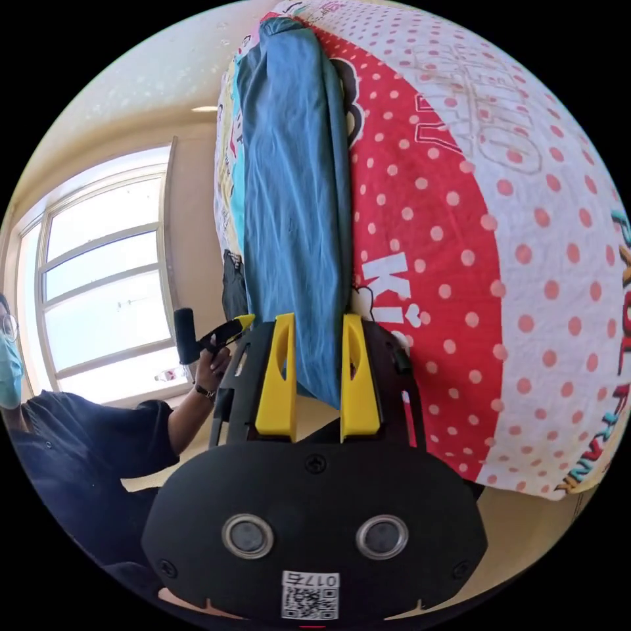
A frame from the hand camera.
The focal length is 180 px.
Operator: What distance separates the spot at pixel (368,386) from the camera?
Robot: About 7.5 cm.
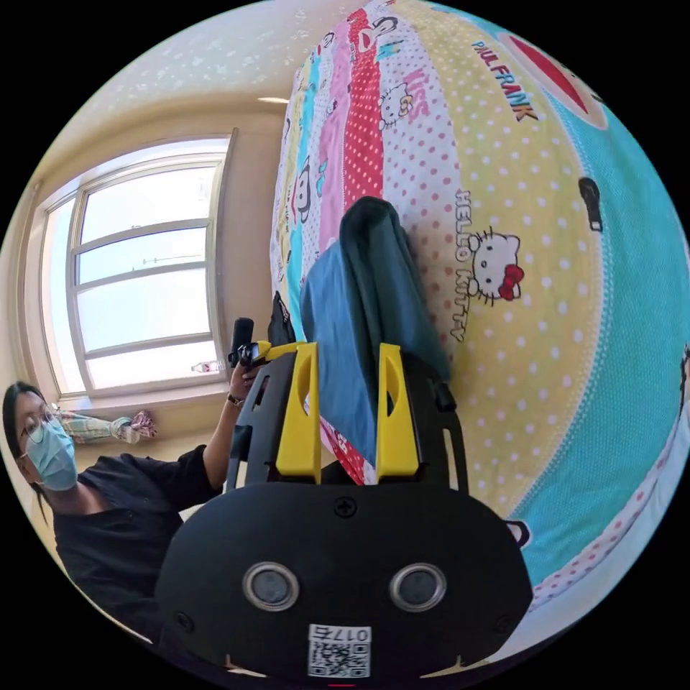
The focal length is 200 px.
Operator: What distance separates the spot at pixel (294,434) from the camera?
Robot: About 7.1 cm.
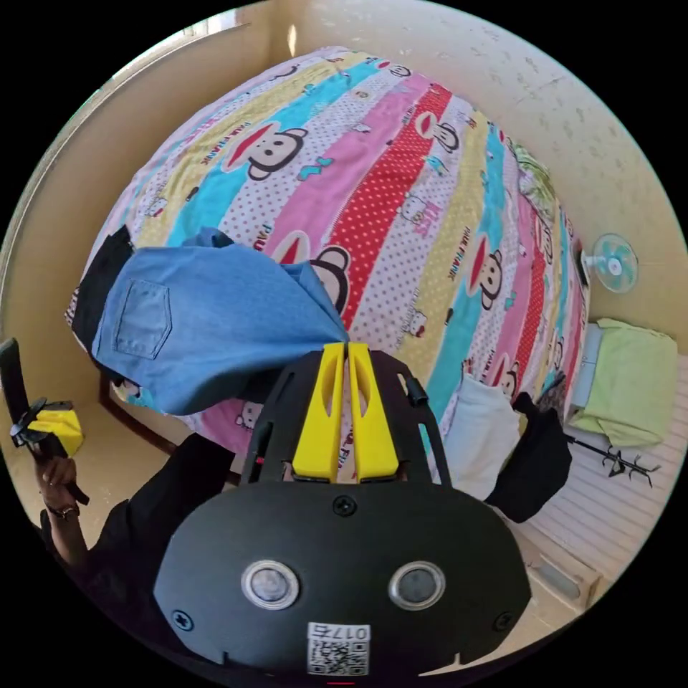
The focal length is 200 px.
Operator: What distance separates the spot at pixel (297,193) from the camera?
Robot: About 34.8 cm.
